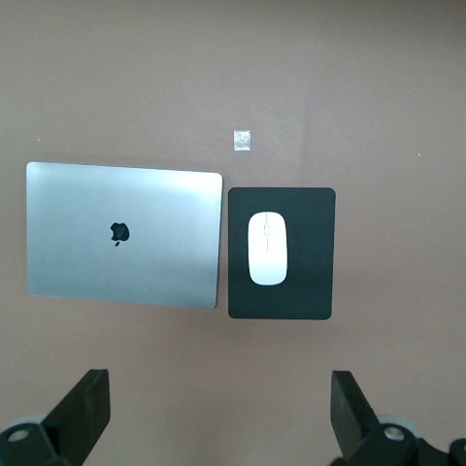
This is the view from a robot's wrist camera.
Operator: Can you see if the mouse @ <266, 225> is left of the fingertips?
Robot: no
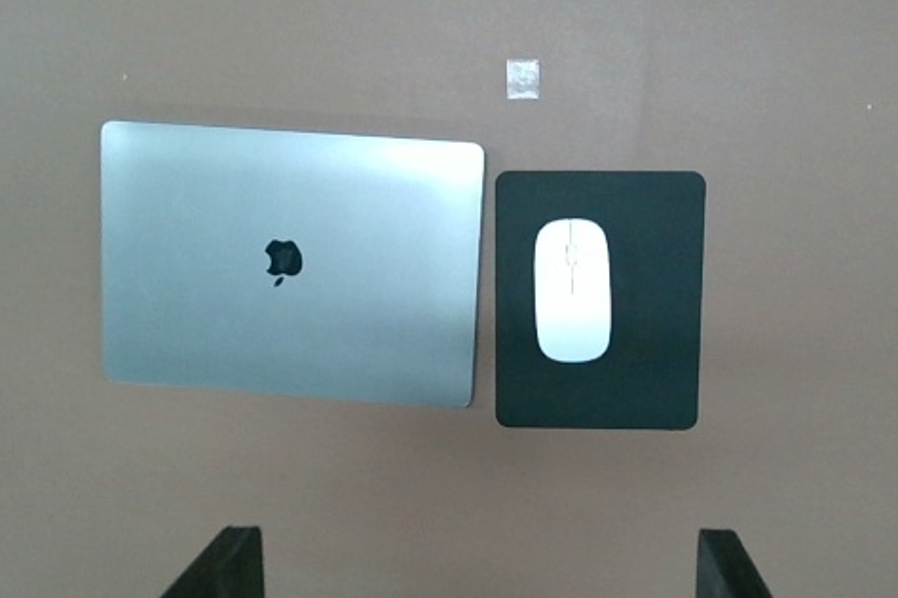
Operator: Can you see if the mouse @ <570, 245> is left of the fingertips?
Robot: no
